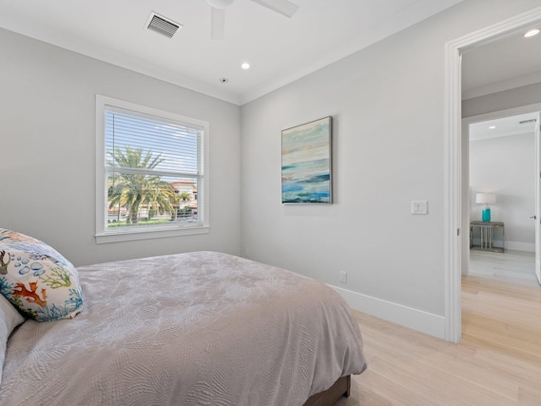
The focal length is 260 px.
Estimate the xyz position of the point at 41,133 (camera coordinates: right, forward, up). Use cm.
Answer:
(-220, 246, 66)

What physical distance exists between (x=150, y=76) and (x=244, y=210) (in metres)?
2.18

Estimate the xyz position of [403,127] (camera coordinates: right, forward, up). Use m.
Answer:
(1.22, 2.44, 0.69)

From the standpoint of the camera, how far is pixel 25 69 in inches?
94.1

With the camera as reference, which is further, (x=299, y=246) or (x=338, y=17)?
(x=299, y=246)

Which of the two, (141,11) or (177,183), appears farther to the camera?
(177,183)

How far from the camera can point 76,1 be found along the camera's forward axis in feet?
7.07

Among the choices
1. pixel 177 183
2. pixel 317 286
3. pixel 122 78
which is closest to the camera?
pixel 317 286

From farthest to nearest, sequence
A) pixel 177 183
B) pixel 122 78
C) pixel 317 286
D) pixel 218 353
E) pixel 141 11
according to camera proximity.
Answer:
1. pixel 177 183
2. pixel 122 78
3. pixel 141 11
4. pixel 317 286
5. pixel 218 353

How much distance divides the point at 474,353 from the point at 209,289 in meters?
2.04

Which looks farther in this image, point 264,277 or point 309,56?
point 309,56

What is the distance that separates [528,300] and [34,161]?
17.8ft

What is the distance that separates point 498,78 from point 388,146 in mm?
2413

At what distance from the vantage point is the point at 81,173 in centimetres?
269

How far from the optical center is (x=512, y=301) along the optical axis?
10.00 feet

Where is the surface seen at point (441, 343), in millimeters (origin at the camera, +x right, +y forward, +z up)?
(1356, 2125, -1119)

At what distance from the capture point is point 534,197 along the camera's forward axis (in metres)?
5.97

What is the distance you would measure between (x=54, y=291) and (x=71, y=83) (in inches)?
98.5

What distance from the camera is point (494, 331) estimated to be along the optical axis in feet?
7.71

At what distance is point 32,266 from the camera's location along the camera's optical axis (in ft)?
3.54

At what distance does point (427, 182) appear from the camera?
2.30 metres

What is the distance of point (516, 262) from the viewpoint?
4.93 meters

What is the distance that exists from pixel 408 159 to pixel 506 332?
1719mm
